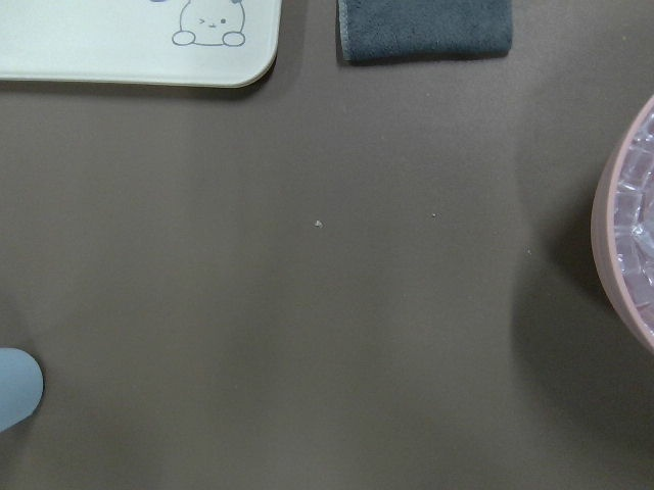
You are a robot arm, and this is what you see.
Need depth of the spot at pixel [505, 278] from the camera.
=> 33.0 cm
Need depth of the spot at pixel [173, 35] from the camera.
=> 37.4 cm
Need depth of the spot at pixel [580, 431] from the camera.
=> 31.7 cm
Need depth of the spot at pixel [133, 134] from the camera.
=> 37.6 cm
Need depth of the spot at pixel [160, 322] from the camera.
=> 36.2 cm
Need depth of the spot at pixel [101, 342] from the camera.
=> 36.8 cm
